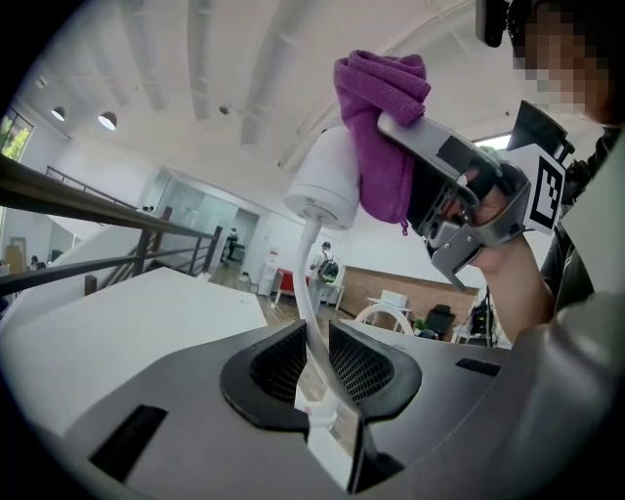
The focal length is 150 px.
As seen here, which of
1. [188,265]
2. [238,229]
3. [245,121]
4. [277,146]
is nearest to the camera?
[188,265]

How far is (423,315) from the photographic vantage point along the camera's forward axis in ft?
8.393

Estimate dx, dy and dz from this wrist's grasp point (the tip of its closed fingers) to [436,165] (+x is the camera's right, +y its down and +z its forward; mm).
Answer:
(84, -119, -22)

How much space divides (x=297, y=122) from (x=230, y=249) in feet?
16.367

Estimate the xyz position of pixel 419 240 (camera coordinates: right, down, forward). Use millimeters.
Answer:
(2365, -198, 3034)

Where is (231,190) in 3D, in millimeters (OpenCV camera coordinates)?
(-2350, -1608, 3580)

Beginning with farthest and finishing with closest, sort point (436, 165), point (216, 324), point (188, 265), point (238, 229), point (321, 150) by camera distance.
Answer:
point (238, 229) > point (188, 265) > point (216, 324) > point (321, 150) > point (436, 165)

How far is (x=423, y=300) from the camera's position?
2662 millimetres

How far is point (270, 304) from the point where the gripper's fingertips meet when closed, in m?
3.427

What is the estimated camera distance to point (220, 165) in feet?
11.022

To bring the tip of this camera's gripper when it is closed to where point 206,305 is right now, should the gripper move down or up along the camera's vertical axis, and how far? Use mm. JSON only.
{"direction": "down", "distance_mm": 197}

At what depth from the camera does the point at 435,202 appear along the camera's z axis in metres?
0.135

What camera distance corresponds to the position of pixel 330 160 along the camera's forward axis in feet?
0.417

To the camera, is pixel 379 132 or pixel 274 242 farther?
pixel 274 242

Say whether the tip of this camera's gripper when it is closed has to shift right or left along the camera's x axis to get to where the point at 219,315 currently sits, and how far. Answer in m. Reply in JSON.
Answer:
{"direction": "left", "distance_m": 0.408}

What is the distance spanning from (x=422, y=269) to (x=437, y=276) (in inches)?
14.57

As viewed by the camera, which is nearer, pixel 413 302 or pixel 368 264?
pixel 413 302

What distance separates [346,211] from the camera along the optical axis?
0.421 ft

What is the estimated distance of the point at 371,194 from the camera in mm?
129

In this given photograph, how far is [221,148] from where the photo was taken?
3292 mm

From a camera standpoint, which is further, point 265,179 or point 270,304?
point 265,179

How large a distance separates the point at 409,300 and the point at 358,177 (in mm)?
3679

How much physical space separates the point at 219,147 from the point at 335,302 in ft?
19.459

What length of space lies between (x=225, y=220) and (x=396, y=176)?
603.6 cm

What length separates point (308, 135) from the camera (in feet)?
8.298

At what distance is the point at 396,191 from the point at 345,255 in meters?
4.939

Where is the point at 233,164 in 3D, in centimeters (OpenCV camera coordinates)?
(-236.3, -240.3, 352.2)
